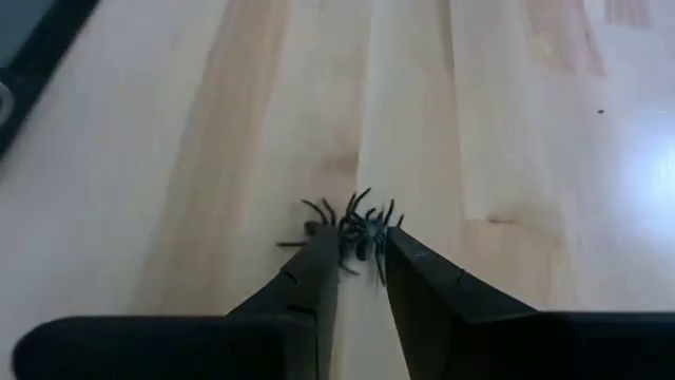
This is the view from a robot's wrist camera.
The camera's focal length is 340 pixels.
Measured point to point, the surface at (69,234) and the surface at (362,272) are 11 cm apart.
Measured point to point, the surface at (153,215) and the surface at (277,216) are 5 cm apart.
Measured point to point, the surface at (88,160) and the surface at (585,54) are 26 cm apart.
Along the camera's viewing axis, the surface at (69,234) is 13 cm out.
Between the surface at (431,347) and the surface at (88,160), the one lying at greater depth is the surface at (88,160).
